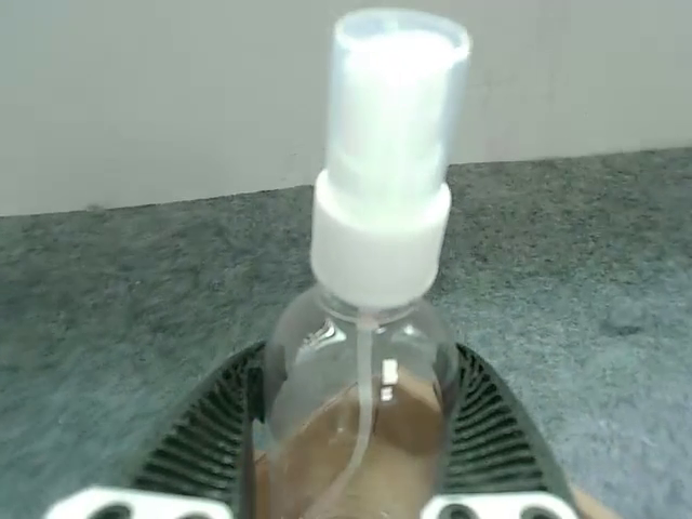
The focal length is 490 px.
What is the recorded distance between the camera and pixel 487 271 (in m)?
0.241

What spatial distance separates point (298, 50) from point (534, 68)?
12.9cm

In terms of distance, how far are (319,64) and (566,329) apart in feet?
0.564

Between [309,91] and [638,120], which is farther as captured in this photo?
[638,120]

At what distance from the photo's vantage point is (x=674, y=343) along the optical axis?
0.692ft

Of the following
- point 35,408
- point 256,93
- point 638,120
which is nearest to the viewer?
point 35,408

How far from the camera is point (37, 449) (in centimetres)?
17.6

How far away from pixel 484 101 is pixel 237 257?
16.3 cm

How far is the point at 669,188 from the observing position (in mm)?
291

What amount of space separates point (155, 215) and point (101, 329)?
0.254 ft

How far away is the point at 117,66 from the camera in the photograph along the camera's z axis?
8.93 inches

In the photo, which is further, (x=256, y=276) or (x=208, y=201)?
(x=208, y=201)

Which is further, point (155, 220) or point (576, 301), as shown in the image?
point (155, 220)

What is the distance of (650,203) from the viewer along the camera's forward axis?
28.0 cm

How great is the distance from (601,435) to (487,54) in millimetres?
190

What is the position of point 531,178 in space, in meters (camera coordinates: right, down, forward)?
(0.105, -0.049, 0.296)

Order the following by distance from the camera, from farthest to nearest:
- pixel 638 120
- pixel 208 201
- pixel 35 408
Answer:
pixel 638 120
pixel 208 201
pixel 35 408

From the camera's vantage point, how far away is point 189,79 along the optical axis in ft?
0.781

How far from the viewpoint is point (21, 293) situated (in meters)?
0.229

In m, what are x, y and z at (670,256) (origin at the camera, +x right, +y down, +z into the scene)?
(0.159, -0.002, 0.249)

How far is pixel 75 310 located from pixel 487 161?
24.2 cm

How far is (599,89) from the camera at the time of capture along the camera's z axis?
0.937 ft

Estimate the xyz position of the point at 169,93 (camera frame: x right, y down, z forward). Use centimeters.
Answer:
(-9.3, -8.2, 24.1)
